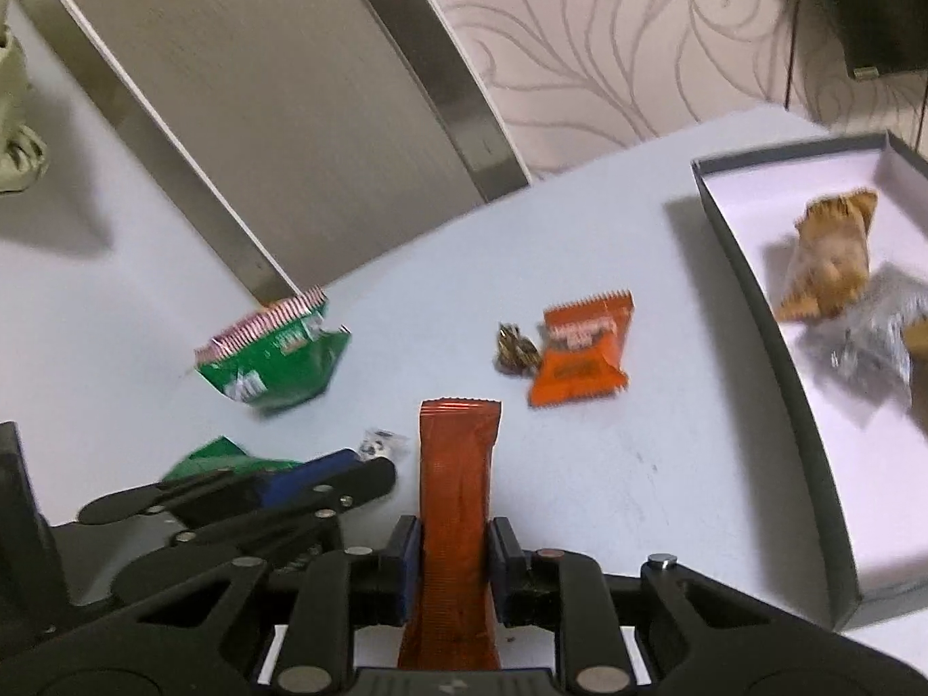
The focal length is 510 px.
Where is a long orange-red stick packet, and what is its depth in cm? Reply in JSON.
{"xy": [458, 488], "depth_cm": 14.7}
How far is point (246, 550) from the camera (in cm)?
14.9
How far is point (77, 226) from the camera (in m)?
0.55
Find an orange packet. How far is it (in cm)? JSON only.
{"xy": [582, 359], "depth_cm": 25.3}
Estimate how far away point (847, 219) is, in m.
0.19
